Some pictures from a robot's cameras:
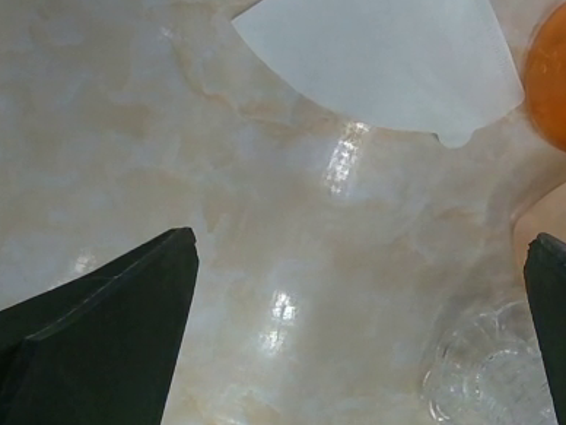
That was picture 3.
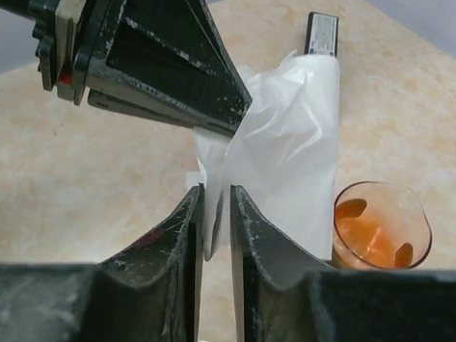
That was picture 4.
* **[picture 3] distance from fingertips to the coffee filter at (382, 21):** 5.9 in
